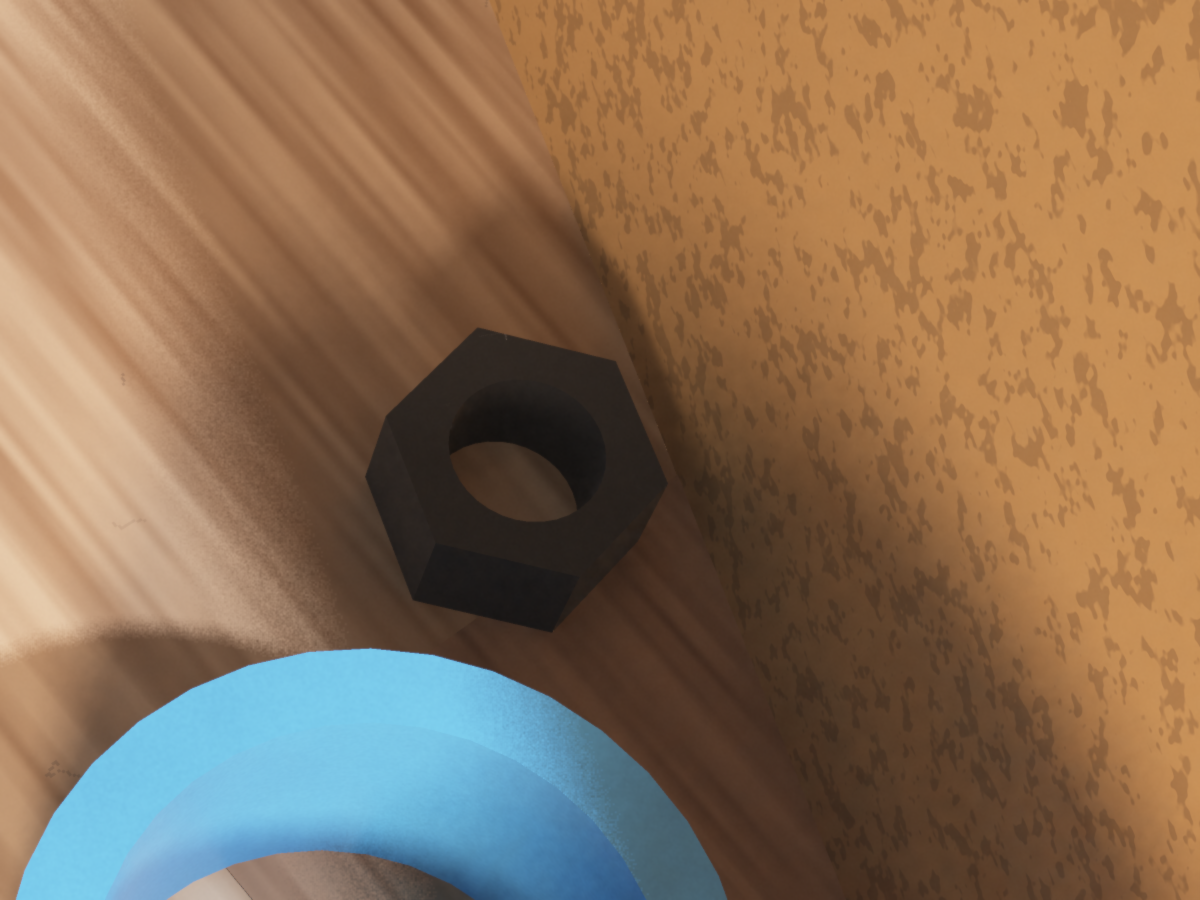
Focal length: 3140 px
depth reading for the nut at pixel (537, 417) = 49.3 centimetres
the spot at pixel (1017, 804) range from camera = 41.7 centimetres
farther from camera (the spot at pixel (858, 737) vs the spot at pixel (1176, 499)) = the spot at pixel (858, 737)
